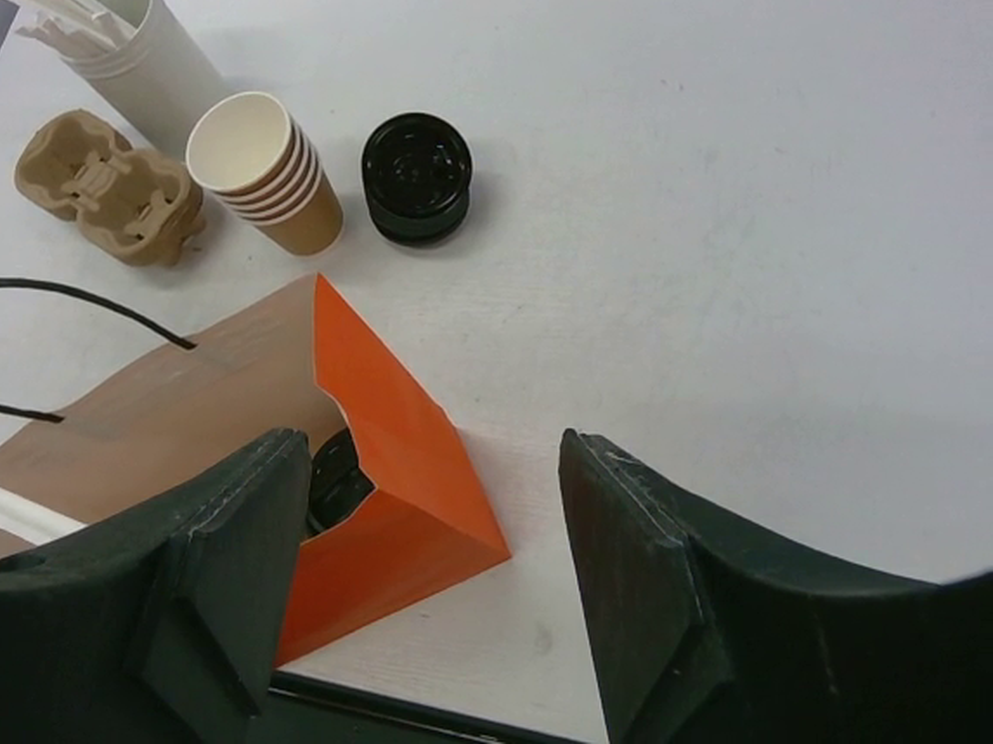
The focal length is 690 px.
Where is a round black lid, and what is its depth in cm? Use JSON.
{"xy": [416, 163], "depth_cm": 55.6}
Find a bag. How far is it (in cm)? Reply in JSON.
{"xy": [293, 361], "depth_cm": 35.4}
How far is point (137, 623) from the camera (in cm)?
7.0
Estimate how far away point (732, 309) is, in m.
0.51
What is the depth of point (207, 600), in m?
0.09
